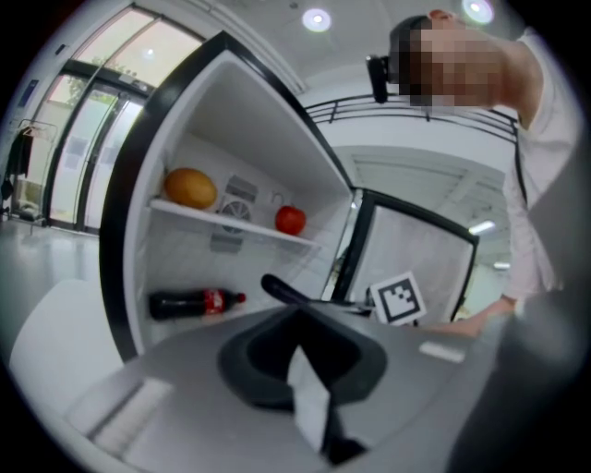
Is pixel column 289, row 218 farther from the camera than the eggplant seen at column 286, row 290?

yes

Guess how far the cola bottle seen at column 194, row 302 is from the lens. Use inches. Reply in plain English.

9.7 inches, roughly.

Which is more close to camera, pixel column 291, row 238 or pixel column 241, row 303? Reply in plain English.

Pixel column 291, row 238 is the nearer one.

